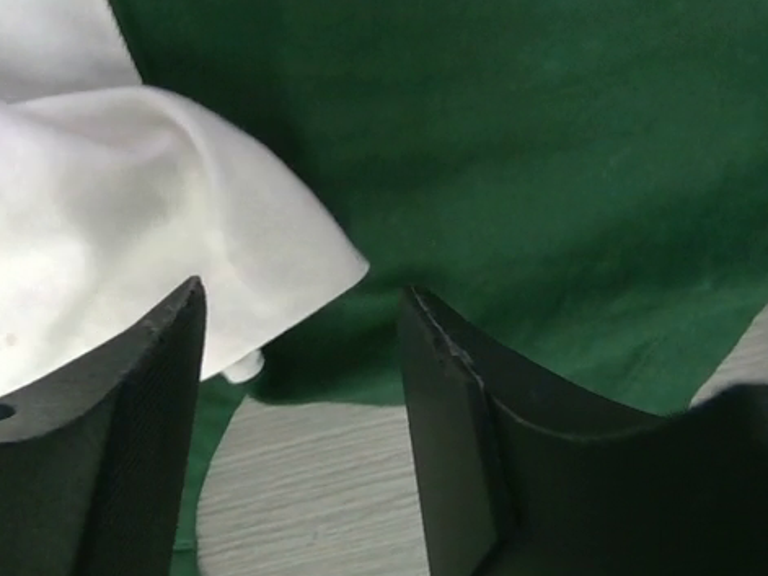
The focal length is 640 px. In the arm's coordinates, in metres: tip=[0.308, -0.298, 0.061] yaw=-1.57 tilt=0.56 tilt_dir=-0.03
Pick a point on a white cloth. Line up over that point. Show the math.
White cloth: at (5, 198)
Where the gripper would land: (305, 266)
Offset right in the image ≈ -0.067 m
Offset up in the image ≈ 0.023 m
Image right, in the arm's axes = (cos(yaw), sin(yaw)) = (cos(-1.57), sin(-1.57)) = (0.001, -1.000)
Image up, in the arm's axes = (-sin(yaw), cos(yaw)) = (1.000, 0.001)
Move = offset right · image right + offset up · image up = -0.067 · (0.001, -1.000) + 0.023 · (1.000, 0.001) = (0.023, 0.067) m
New position = tip + move = (0.308, -0.298) + (0.023, 0.067) = (0.331, -0.231) m
Length of the move = √(0.023² + 0.067²) = 0.071 m
Lined up before moving (within 0.02 m)? 0.071 ≥ 0.02, so no
